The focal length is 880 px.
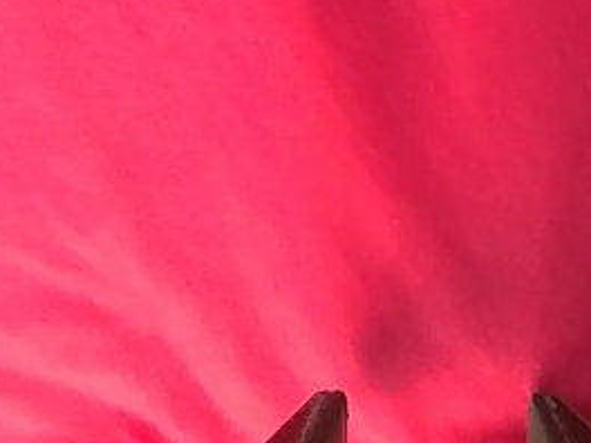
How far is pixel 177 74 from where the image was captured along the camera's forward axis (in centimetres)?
13.8

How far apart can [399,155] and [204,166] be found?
3.5 centimetres

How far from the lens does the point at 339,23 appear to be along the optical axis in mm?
119

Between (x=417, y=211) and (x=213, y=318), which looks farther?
(x=213, y=318)

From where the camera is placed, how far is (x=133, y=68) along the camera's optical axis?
14.2 centimetres

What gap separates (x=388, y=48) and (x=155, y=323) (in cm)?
8.4

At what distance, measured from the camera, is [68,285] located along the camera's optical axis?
0.185 m

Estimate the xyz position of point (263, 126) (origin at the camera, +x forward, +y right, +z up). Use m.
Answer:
(0.136, -0.004, 0.014)

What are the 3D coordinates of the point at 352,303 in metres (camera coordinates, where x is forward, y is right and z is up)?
(0.147, 0.010, -0.014)

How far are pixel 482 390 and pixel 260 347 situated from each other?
1.71 inches

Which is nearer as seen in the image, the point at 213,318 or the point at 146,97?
the point at 146,97

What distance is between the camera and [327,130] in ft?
0.427

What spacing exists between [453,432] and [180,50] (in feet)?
0.258

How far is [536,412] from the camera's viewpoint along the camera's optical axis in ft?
0.426

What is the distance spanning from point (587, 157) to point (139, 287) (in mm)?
94

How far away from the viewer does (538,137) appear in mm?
114

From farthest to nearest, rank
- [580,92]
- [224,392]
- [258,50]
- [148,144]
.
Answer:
[224,392], [148,144], [258,50], [580,92]

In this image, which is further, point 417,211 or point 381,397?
point 381,397

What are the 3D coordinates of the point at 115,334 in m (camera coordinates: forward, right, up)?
(0.187, -0.036, -0.023)

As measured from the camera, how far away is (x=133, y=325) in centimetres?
18.2

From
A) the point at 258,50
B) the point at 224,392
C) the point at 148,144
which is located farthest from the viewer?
the point at 224,392

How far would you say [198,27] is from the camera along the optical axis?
0.131 m

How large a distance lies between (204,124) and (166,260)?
0.033 meters
